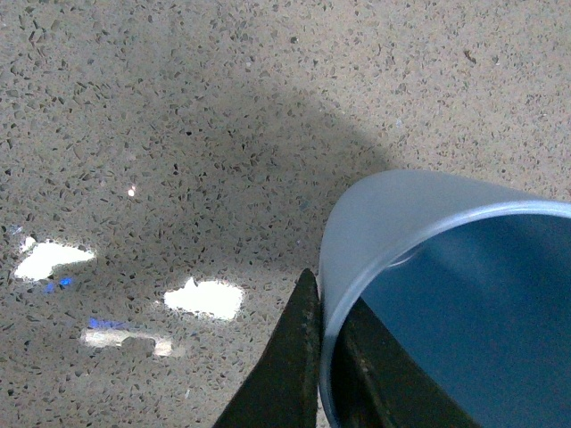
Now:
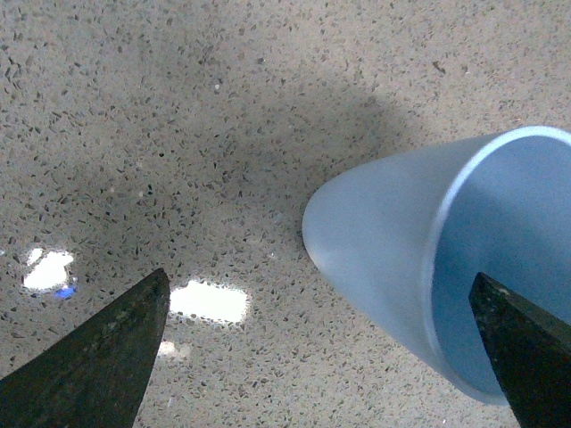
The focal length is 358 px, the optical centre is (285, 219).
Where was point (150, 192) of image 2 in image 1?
[175, 172]
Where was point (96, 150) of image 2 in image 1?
[122, 124]
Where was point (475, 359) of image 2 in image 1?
moved
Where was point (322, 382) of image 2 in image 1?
hidden
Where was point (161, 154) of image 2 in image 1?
[189, 133]
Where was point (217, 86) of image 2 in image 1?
[248, 64]
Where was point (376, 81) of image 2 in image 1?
[408, 68]
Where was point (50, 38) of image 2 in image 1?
[78, 3]
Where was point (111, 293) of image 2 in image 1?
[132, 277]
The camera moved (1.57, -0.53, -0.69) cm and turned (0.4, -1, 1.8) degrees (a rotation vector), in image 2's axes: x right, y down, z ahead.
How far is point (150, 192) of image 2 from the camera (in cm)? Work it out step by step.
In image 1: (175, 172)
Lens distortion: small
Corrected for the turn = (175, 172) rotated by (-0.4, 1, -1.8) degrees = (181, 178)
Shift in x = 181 - 150 = 31 px
Pixels from centre = 181 - 285 = -104 px
Depth = (focal length * move right - pixels from centre * move ahead) / shift = (358 * 1.57 - (-104) * (-0.69)) / 31 = (562.06 - 71.76) / 31 = 490.3 / 31 = 15.8 cm
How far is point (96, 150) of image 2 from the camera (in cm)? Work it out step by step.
In image 1: (122, 124)
Lens distortion: small
Corrected for the turn = (122, 124) rotated by (-0.4, 1, -1.8) degrees = (127, 132)
Shift in x = 127 - 96 = 31 px
Pixels from centre = 127 - 285 = -158 px
Depth = (focal length * move right - pixels from centre * move ahead) / shift = (358 * 1.57 - (-158) * (-0.69)) / 31 = (562.06 - 109.02) / 31 = 453.04 / 31 = 14.6 cm
